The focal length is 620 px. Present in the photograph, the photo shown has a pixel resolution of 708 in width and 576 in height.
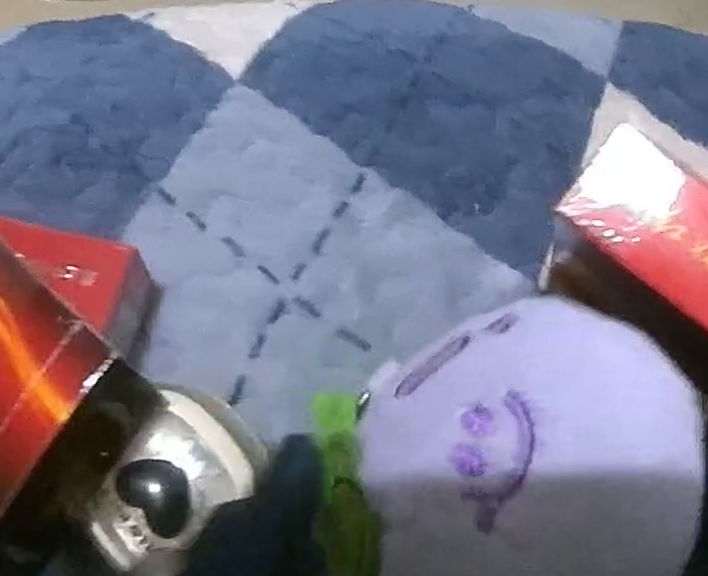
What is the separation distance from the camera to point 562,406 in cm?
8.2

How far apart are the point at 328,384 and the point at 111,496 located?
0.064 m

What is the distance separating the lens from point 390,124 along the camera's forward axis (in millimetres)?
200

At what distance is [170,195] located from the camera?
184 millimetres

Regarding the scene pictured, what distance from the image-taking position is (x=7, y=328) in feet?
0.364

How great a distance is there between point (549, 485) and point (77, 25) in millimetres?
245

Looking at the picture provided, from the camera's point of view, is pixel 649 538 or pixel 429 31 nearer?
pixel 649 538

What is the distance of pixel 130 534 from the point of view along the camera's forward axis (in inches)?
4.57

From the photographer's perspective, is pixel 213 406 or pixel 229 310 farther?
pixel 229 310

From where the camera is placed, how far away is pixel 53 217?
0.588ft

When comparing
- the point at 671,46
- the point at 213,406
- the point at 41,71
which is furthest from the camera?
the point at 671,46

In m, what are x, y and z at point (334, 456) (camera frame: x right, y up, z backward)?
(-0.004, -0.028, -0.103)

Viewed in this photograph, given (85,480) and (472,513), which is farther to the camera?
(85,480)

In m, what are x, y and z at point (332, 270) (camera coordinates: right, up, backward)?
(-0.006, 0.005, -0.175)

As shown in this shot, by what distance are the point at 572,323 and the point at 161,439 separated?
0.275 ft

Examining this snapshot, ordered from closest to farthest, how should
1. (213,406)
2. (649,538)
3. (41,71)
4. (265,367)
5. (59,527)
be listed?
(649,538) → (59,527) → (213,406) → (265,367) → (41,71)

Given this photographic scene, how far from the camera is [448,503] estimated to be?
82 millimetres

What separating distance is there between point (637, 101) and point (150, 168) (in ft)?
0.587

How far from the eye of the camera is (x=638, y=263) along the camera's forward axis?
0.096 m

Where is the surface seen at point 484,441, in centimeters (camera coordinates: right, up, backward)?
(1.8, -2.1, -8.3)

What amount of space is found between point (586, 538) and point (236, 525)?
51mm

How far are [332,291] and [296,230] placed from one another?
2.2cm

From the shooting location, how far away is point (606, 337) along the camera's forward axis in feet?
0.288
